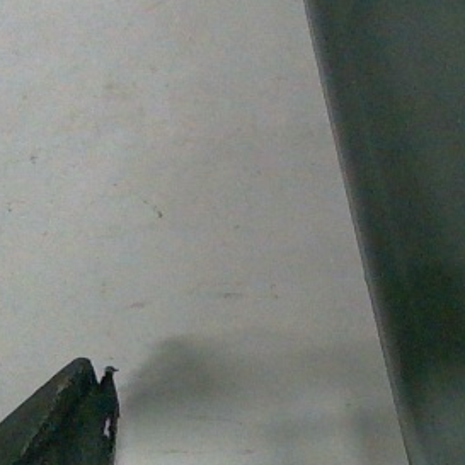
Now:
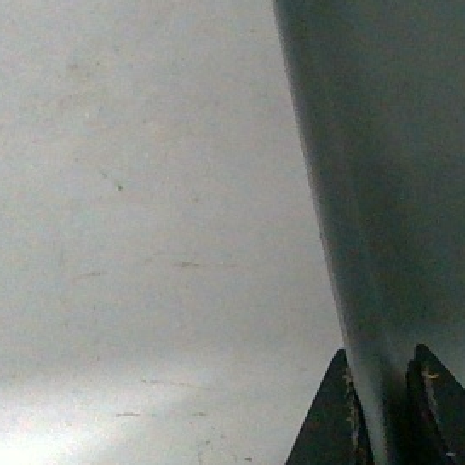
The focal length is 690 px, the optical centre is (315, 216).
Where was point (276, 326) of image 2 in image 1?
[321, 360]
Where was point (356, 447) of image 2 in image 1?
on the gripper
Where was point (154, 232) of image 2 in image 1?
[195, 261]
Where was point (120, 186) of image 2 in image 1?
[160, 213]
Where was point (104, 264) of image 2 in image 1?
[147, 295]
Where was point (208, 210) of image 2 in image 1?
[250, 238]
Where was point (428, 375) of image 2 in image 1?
on the gripper
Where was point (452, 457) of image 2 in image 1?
on the gripper
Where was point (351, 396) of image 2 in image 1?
on the gripper
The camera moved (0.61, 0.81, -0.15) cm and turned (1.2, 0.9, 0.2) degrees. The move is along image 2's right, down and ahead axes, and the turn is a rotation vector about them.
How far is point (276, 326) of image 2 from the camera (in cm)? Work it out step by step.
Same point in image 1: (321, 360)
Lens distortion: small
Corrected for the turn = (321, 360) rotated by (-1.2, -0.9, -0.2) degrees = (311, 375)
Disparity in y = 375 - 326 = 49 px
Pixels from centre = 375 - 216 = 159 px
Depth = (focal length * move down - pixels from centre * move ahead) / disparity = (690 * 0.81 - 159 * (-0.15)) / 49 = (558.9 - (-23.85)) / 49 = 582.75 / 49 = 11.9 cm
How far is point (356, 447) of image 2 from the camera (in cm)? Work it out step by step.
Same point in image 1: it moves with the camera, so can't triangulate
Depth ~ 7.6 cm
